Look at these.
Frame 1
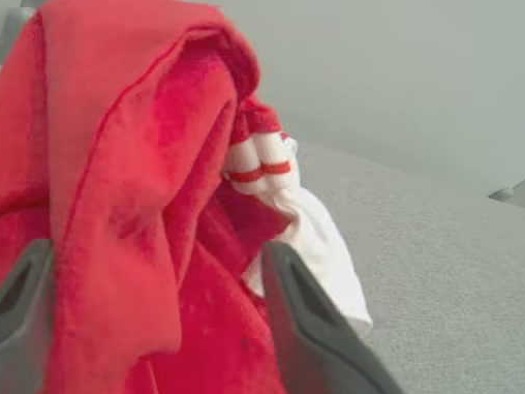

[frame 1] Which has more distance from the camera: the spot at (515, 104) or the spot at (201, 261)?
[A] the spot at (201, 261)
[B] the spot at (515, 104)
[B]
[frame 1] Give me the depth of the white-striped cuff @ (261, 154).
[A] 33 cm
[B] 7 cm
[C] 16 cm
[C]
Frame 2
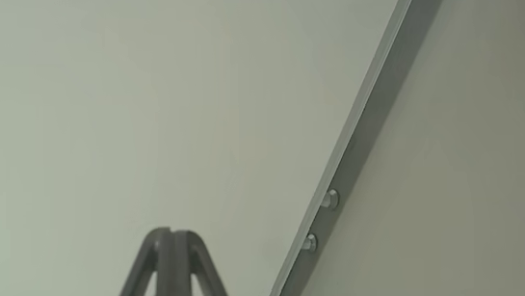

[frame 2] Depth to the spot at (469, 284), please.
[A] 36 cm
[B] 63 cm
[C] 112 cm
[B]
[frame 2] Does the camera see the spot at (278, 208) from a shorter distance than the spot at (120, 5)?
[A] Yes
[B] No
[B]
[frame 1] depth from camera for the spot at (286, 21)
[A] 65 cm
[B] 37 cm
[A]
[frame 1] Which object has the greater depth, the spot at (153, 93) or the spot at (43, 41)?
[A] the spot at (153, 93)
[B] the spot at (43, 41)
[B]
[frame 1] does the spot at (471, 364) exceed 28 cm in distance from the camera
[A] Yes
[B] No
[A]
